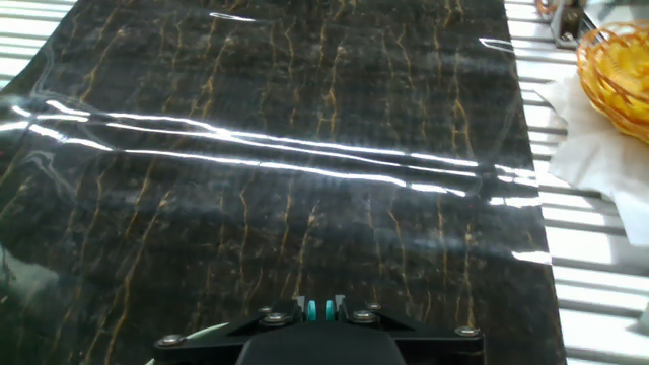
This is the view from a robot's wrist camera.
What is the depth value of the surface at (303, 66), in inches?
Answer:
~22.5 inches
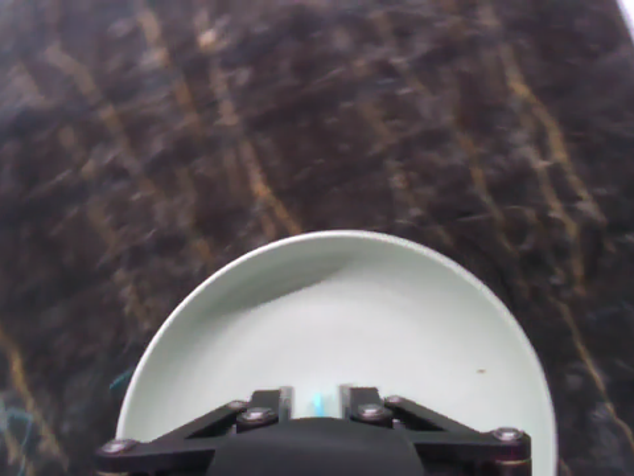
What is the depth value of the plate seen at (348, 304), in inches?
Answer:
~10.9 inches
